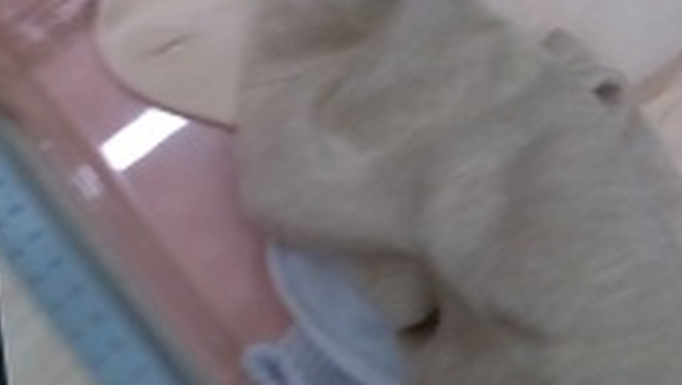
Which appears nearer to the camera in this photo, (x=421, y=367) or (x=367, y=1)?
(x=421, y=367)

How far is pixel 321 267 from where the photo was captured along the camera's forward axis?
0.211 metres

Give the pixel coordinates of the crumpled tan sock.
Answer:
(483, 271)

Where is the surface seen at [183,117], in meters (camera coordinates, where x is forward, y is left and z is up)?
(0.232, 0.044, 0.021)

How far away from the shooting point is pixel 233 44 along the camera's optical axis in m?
0.232

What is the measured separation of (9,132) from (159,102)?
0.071 metres

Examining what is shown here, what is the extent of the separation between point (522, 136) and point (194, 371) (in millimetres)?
86

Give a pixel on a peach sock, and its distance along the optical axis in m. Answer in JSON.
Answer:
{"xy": [653, 40], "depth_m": 0.210}

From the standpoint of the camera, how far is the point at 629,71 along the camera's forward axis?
0.210m

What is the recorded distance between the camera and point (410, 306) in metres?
0.194

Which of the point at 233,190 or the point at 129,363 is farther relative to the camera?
the point at 233,190

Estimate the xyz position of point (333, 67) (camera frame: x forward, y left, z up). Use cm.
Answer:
(22.1, 0.2, 3.3)

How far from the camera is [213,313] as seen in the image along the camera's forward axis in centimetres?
21.8

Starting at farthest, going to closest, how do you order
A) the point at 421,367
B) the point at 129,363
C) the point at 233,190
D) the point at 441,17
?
the point at 233,190
the point at 441,17
the point at 421,367
the point at 129,363

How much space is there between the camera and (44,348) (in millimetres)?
222

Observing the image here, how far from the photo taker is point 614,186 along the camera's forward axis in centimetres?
17.1

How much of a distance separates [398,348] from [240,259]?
51 millimetres

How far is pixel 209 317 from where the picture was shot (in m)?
0.216

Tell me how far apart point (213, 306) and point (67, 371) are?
43mm
